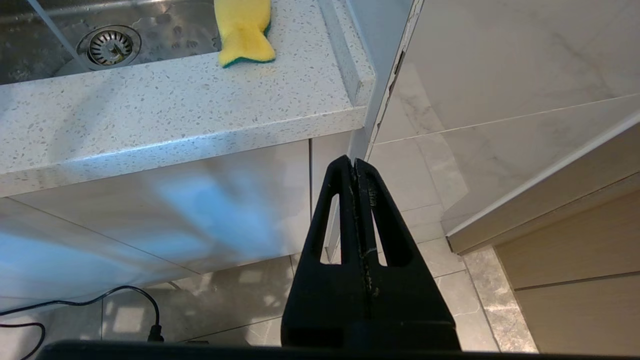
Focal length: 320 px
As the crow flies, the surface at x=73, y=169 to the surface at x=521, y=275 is 100.8 cm.
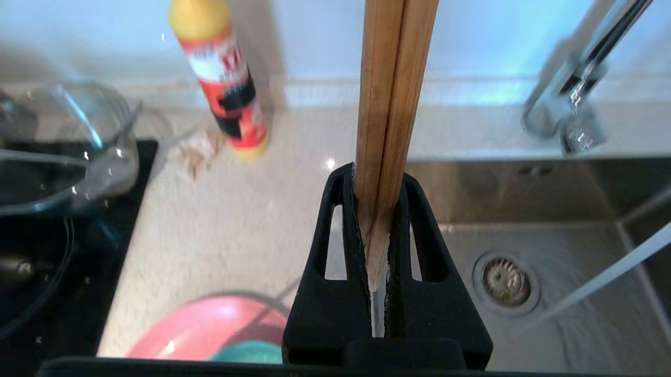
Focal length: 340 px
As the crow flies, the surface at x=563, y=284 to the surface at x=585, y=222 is 13.5 cm.
